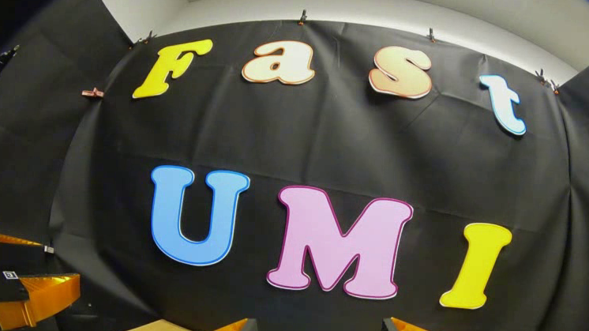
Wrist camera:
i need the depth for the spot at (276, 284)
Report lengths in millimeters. The camera is separated from the spot at (276, 284) by 604 mm.
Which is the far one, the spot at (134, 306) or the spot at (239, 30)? Of the spot at (134, 306) and the spot at (239, 30), the one farther from the camera is the spot at (239, 30).
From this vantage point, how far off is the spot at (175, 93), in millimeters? The distance from the camera to the spot at (175, 93) is 804 mm.
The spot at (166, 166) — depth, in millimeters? From the lens, the spot at (166, 166) is about 708 mm away.
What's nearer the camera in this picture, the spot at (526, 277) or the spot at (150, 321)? In this photo, of the spot at (526, 277) and the spot at (150, 321), the one closer to the camera is the spot at (526, 277).
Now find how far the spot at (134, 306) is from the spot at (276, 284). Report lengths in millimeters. The 3D distance between the spot at (276, 284) and the spot at (134, 306) comes to 566 mm.
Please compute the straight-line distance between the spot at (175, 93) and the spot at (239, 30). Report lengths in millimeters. Measured point to point, the spot at (175, 93) and the spot at (239, 30) are 424 mm apart.
